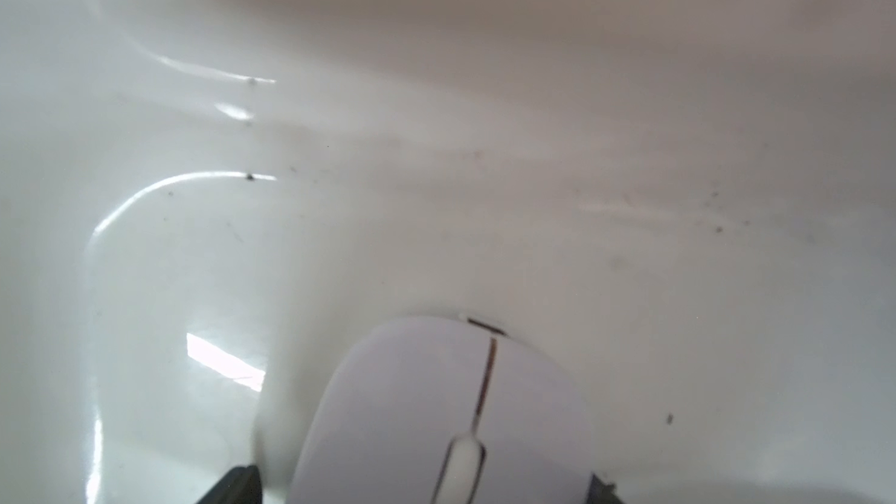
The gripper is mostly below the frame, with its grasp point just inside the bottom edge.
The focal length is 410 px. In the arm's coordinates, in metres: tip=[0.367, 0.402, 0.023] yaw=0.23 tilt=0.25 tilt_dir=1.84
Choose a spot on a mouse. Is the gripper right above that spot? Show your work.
Mouse: pixel (409, 388)
Going straight down, the gripper lands at: (415, 487)
Offset right in the image ≈ -0.002 m
Offset up in the image ≈ 0.028 m
Image right, in the arm's axes = (cos(yaw), sin(yaw)) = (cos(0.23), sin(0.23)) = (0.974, 0.228)
Image up, in the arm's axes = (-sin(yaw), cos(yaw)) = (-0.228, 0.974)
Move = offset right × image right + offset up × image up = -0.002 × (0.974, 0.228) + 0.028 × (-0.228, 0.974) = (-0.008, 0.027) m
Target = tip + move = (0.367, 0.402) + (-0.008, 0.027) = (0.359, 0.429) m
Length of the move = √((-0.008)² + 0.027²) = 0.028 m
Lined up (within 0.02 m)? 0.028 ≥ 0.02, so no
